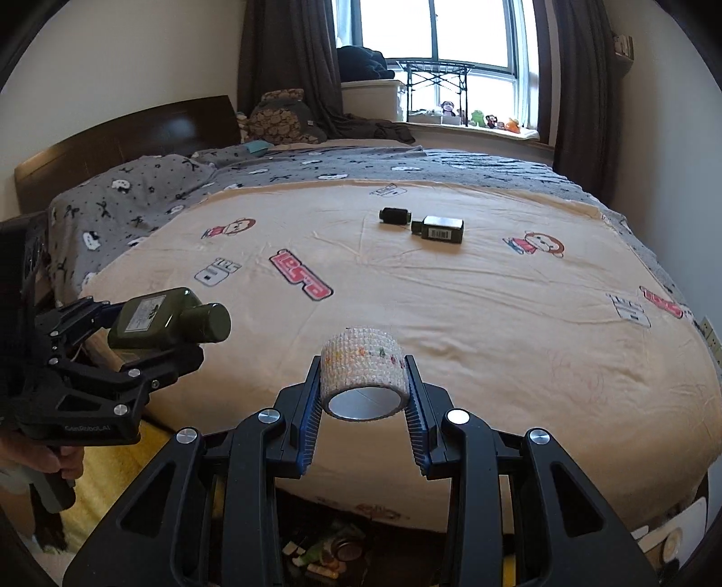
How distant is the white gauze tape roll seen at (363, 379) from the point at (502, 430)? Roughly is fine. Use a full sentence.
The segment joining the point at (502, 430) and the white gauze tape roll seen at (363, 379) has a length of 6 in.

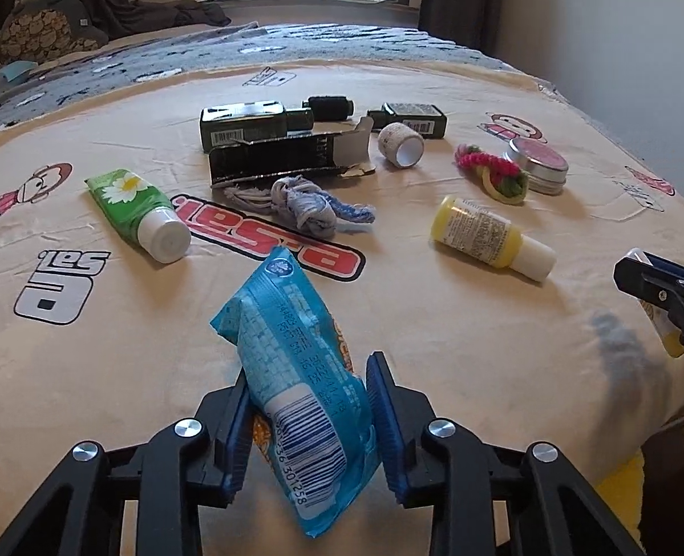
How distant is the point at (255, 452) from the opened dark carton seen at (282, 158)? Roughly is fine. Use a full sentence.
The segment joining the opened dark carton seen at (282, 158) and the point at (255, 452) has a length of 8 in.

